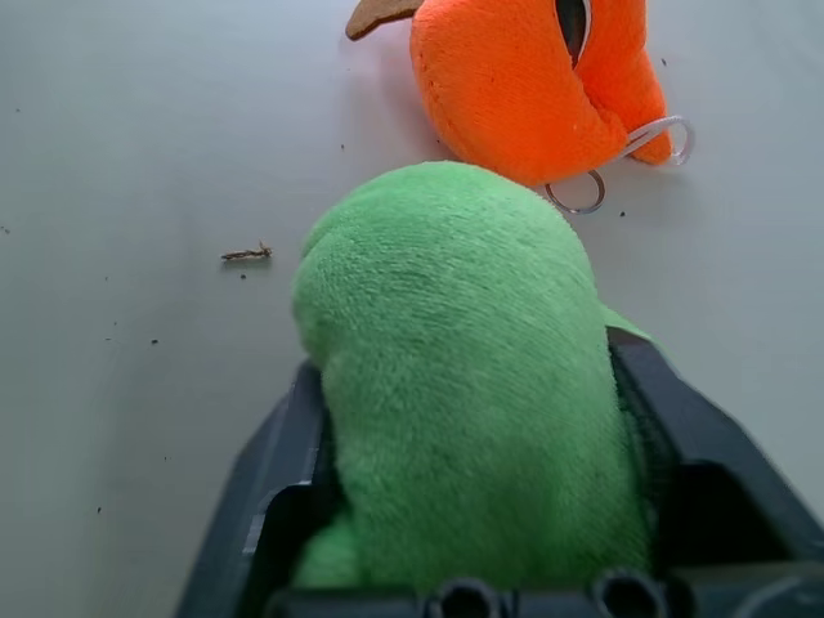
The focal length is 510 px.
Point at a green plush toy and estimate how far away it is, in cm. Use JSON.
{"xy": [469, 388], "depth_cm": 6.5}
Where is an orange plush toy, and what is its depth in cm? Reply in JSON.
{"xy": [536, 77], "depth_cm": 14.4}
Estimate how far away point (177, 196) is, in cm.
14.5
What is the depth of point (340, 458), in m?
0.070
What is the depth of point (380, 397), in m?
0.067
